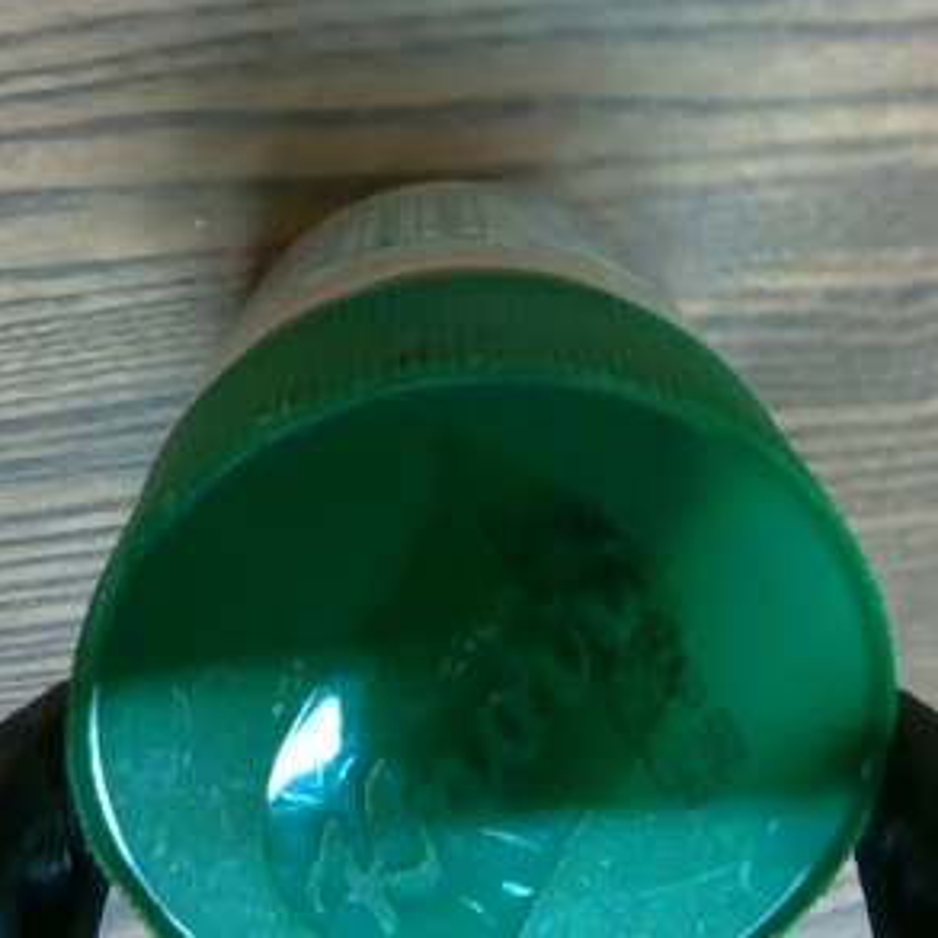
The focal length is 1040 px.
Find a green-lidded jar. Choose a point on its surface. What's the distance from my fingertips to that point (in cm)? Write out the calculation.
Where the fingertips would meet: at (491, 738), depth ≈ 9.5 cm
Green-lidded jar: at (485, 661), depth ≈ 7.9 cm
Forward = object depth - fingertip depth = 7.9 - 9.5 = -1.6 cm
Right of the fingertips ≈ 0.0 cm
Down from the fingertips ≈ -1.2 cm
Total distance = √(forward² + right² + down²) = √((-1.6)² + 0.0² + (-1.2)²) = 2.0 cm
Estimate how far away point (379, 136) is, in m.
0.149
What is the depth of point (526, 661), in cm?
7.9
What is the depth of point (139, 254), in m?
0.152
